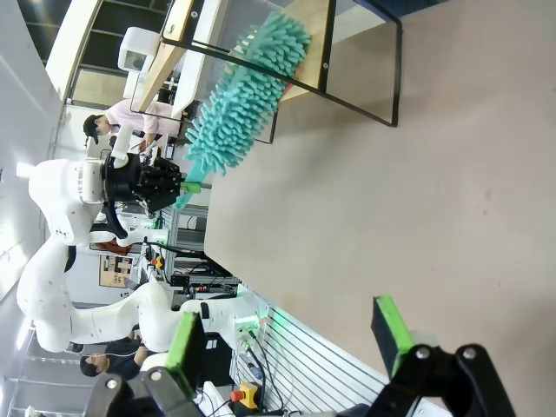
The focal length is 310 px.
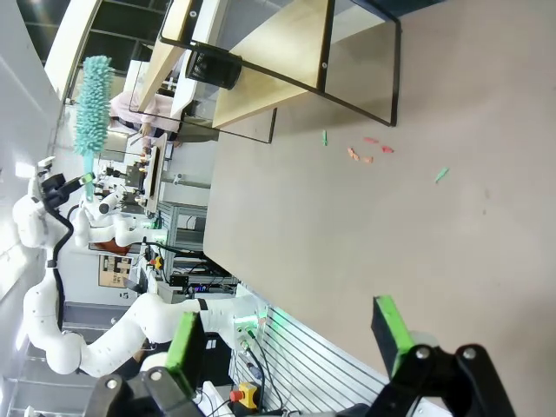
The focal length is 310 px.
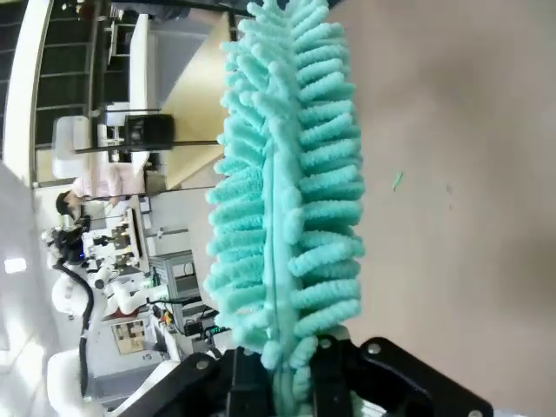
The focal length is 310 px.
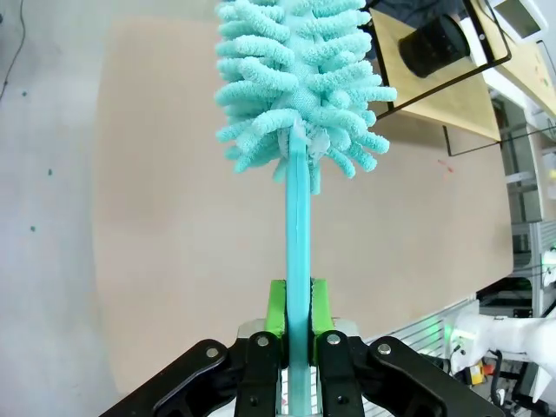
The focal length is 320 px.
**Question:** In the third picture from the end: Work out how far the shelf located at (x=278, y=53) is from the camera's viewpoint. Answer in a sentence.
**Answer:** The depth at the shelf located at (x=278, y=53) is 469 mm.

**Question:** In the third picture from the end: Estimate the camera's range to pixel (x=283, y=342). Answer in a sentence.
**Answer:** The depth of pixel (x=283, y=342) is 884 mm.

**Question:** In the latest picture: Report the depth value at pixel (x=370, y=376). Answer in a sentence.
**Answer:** The distance between the camera and pixel (x=370, y=376) comes out to 94 mm.

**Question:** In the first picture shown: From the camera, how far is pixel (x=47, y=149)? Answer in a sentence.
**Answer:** The estimated depth of pixel (x=47, y=149) from the camera is 3656 mm.

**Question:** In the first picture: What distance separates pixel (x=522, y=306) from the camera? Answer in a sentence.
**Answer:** From where the picture was taken, pixel (x=522, y=306) is about 265 mm away.

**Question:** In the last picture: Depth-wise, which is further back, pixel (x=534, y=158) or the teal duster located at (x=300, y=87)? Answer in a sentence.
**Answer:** From the camera's viewpoint, the farther of pixel (x=534, y=158) and the teal duster located at (x=300, y=87) is pixel (x=534, y=158).

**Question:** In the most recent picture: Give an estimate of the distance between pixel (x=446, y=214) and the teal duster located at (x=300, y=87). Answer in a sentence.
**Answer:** The distance from pixel (x=446, y=214) to the teal duster located at (x=300, y=87) is 723 mm.

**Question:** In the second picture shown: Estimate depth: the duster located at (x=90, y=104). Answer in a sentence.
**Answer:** The distance between the camera and the duster located at (x=90, y=104) comes out to 694 mm.

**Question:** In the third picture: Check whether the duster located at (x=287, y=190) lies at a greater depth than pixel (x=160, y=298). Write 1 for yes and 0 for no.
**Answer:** 0

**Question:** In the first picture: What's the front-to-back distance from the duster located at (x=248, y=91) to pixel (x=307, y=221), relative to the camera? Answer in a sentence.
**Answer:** Compared with the duster located at (x=248, y=91), pixel (x=307, y=221) is farther from the lens by 197 mm.

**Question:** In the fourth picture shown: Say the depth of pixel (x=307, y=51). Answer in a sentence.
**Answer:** The z-distance from the camera to pixel (x=307, y=51) is 122 mm.

